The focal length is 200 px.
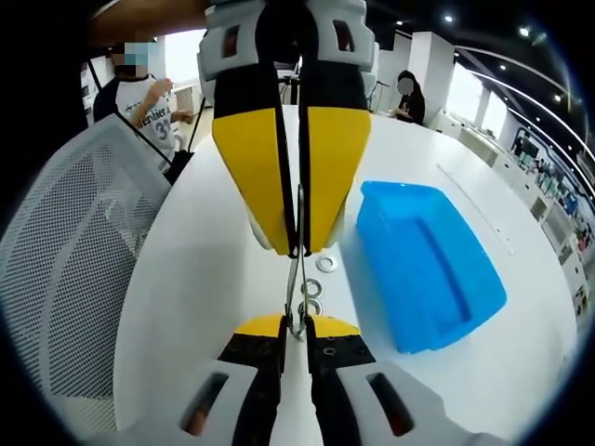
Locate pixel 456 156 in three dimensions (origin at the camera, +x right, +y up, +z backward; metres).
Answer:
(0.567, 0.253, -0.509)

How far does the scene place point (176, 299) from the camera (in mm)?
140

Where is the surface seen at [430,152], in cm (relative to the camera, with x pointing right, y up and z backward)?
(38.8, 21.9, -46.0)

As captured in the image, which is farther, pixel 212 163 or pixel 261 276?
pixel 212 163

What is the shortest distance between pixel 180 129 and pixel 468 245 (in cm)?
370.0

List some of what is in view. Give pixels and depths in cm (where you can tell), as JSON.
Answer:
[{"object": "tweezers", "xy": [296, 273]}, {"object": "washers", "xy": [324, 265], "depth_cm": 18.1}]

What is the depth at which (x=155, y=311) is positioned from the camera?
0.418 feet

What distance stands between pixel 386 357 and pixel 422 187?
0.19 m

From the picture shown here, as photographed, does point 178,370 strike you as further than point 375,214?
No

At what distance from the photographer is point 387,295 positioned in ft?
0.49

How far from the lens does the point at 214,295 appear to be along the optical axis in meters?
0.15

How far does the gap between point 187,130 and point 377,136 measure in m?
3.15

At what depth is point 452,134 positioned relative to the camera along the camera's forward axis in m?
2.16

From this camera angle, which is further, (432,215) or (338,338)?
(432,215)

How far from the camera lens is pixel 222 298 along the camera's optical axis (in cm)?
14.9

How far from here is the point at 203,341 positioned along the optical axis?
120 mm

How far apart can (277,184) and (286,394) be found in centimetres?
13.7

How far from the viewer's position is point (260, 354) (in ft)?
0.21
